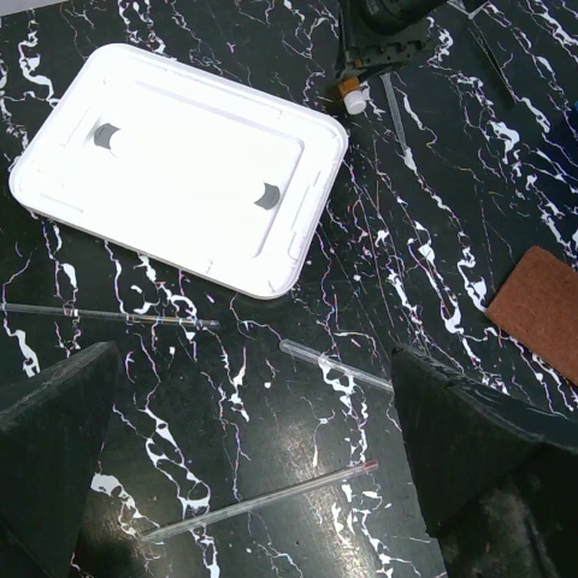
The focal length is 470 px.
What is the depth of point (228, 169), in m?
0.482
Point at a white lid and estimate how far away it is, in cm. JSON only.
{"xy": [210, 180], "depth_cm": 47.7}
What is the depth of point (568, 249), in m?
0.486
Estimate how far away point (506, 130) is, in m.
0.532
